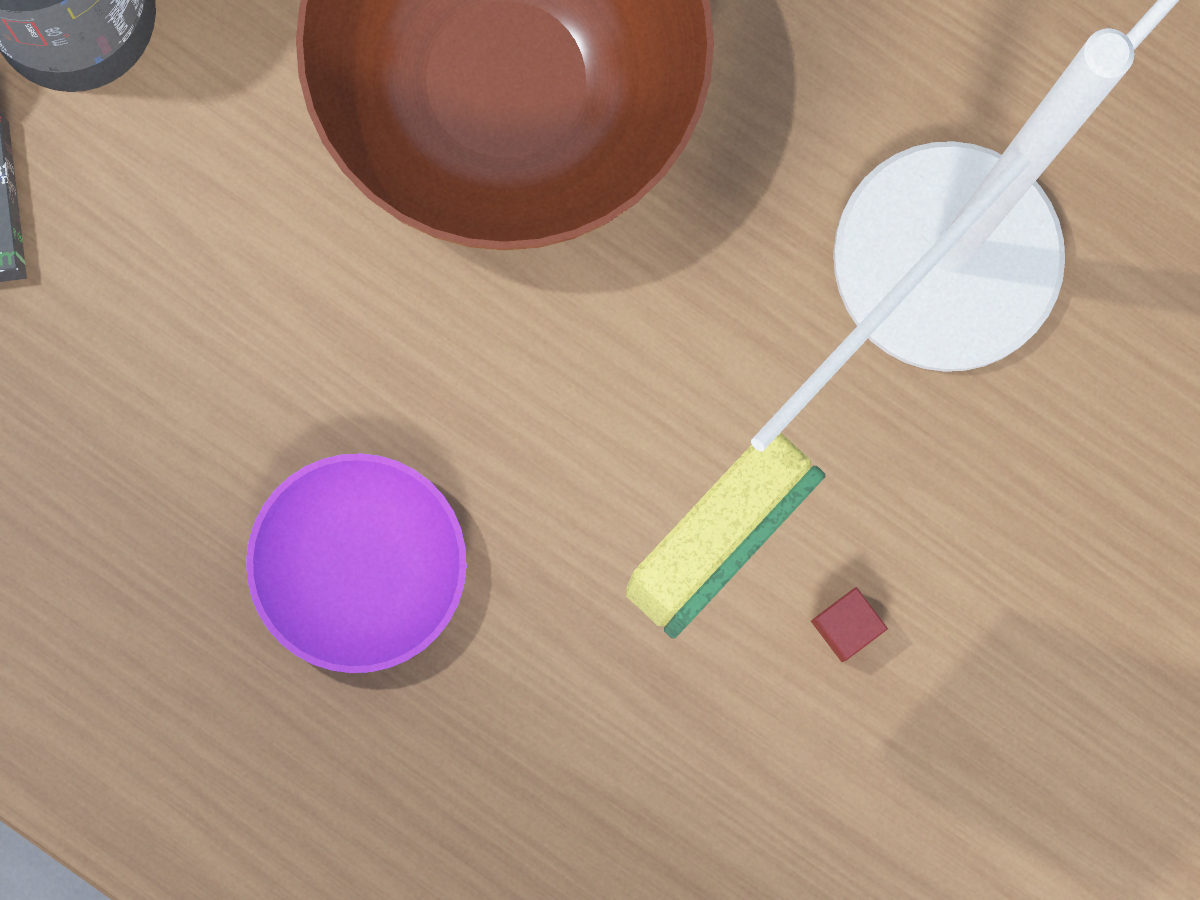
Given the bowl @ (x=356, y=563) and the sponge @ (x=721, y=533), return the one closer to the camera. -> the sponge
What depth would a depth sensor at the camera report for the cube @ (x=849, y=624)? -> ~1.41 m
Guess how far pixel (x=634, y=122) is from the lens. -> ~1.43 m
Give me the range from the camera to pixel (x=355, y=21). -> ~1.43 m
How far into the scene is pixel (x=1125, y=243), counting from the camera? -> ~1.45 m
What's the camera depth reading for pixel (x=206, y=588)? -> ~1.42 m
